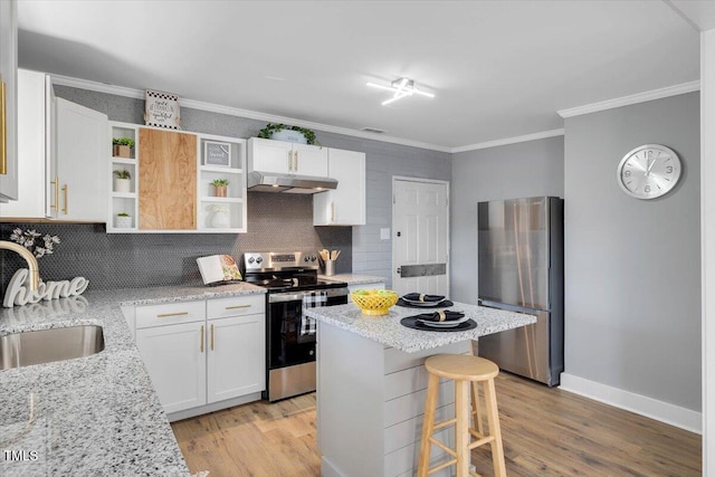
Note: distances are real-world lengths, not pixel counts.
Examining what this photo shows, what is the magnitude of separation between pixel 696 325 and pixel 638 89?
1.79m

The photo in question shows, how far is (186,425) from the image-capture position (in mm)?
2967

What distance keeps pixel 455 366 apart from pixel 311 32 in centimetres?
191

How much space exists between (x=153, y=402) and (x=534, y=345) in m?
3.52

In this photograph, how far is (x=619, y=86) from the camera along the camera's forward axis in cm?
309

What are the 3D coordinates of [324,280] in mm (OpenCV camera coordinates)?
(-302, 389, 3805)

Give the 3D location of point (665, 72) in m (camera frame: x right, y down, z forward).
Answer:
(2.08, -1.12, 2.80)

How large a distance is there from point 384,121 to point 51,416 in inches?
142

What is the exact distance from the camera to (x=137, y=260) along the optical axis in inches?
130

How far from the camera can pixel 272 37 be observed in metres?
2.35

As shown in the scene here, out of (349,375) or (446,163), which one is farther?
(446,163)

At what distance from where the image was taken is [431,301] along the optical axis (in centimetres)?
240

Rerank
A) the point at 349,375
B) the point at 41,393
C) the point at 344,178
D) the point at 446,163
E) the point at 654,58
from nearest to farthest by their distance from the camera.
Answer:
the point at 41,393 < the point at 349,375 < the point at 654,58 < the point at 344,178 < the point at 446,163

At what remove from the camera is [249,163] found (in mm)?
3582

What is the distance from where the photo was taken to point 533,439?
277 cm

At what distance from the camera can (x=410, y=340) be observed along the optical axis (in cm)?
170

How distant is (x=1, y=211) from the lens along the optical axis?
209 cm

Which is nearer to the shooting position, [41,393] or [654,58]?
[41,393]

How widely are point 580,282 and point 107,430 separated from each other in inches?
146

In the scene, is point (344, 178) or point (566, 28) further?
point (344, 178)

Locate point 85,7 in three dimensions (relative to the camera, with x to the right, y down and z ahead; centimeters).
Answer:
(-132, -113, 202)

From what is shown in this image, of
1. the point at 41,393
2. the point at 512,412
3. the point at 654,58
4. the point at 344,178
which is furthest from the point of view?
the point at 344,178

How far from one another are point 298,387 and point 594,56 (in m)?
3.20
